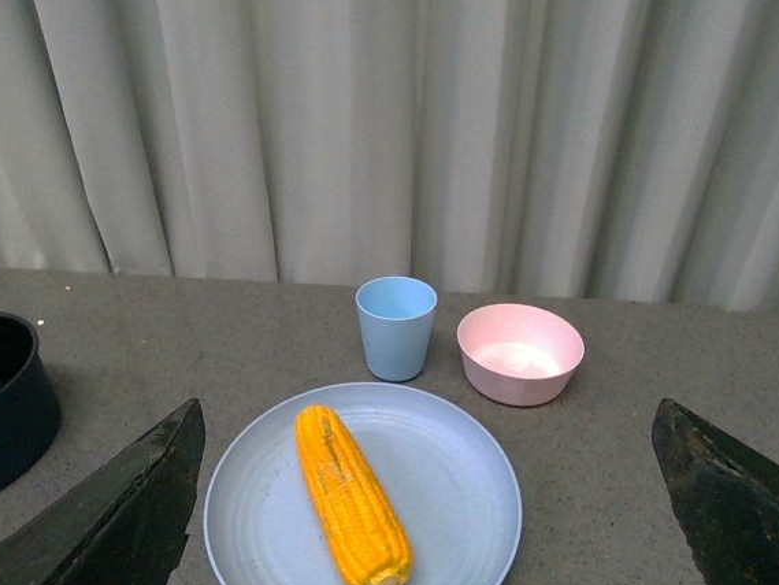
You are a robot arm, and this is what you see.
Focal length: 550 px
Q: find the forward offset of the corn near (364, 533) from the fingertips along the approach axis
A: About 14.0 centimeters
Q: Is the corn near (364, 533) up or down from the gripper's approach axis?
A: Down
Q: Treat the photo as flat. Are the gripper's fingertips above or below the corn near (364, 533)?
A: Above
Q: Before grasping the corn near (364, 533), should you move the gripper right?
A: No
